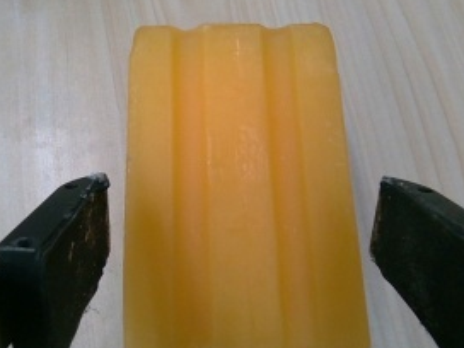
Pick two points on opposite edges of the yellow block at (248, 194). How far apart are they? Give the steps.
Actual size ≈ 6.9 cm
Endpoints: (127, 197), (353, 192)
Size in the image = √((353 − 127)² + (197 − 192)²) = 226 px
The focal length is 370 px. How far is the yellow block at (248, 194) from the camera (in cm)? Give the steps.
Depth = focal length × actual size ÷ size in the image = 370 × 6.9 ÷ 226 = 11.3 cm
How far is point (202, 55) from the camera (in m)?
0.12
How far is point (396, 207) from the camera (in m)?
0.09
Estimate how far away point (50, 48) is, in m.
0.22
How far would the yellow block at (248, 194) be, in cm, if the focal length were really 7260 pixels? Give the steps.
Depth = focal length × actual size ÷ size in the image = 7260 × 6.9 ÷ 226 = 221.7 cm
